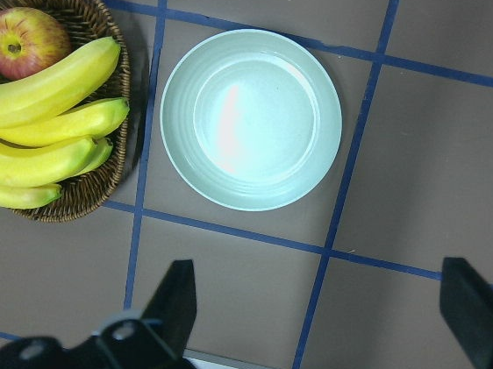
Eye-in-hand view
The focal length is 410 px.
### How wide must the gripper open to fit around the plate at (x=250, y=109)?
19.5cm or so.

